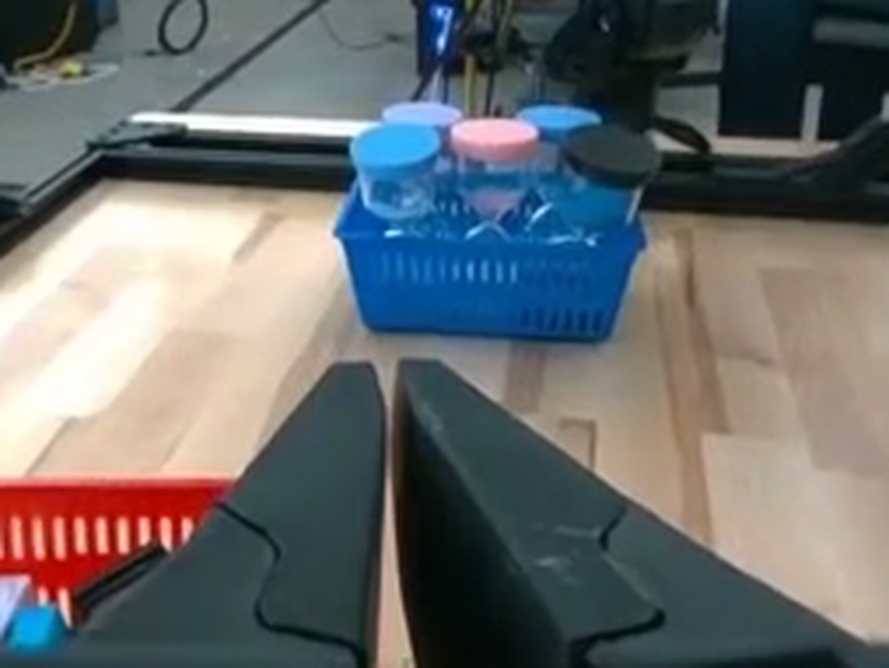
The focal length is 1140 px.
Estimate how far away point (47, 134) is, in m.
3.81
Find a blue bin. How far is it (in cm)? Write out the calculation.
Pixel: (519, 288)
Opposite edges: (347, 260), (623, 288)
Span in pixels = √((623 - 347)² + (288 - 260)²) = 277 px
Real span ≈ 13.5 cm
Depth = focal length · real span / span in pixels = 1140 · 13.5 / 277 = 55.6 cm
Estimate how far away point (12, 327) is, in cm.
60.9
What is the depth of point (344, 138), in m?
0.85
